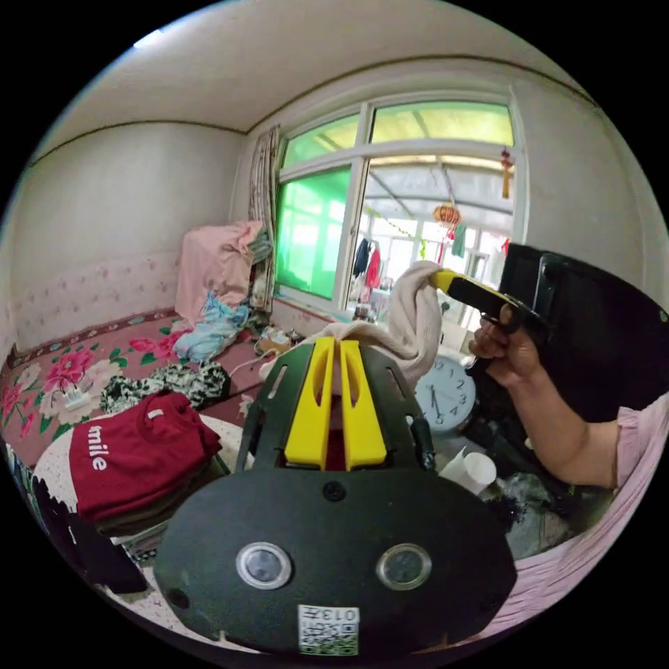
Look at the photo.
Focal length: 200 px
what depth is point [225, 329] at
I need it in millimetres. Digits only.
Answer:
1344
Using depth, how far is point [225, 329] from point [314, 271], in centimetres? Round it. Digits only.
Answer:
88
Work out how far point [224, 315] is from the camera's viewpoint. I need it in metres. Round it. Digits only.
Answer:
1.45
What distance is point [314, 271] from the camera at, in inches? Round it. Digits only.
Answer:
64
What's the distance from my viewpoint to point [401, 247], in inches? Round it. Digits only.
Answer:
154
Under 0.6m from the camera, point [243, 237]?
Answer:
No
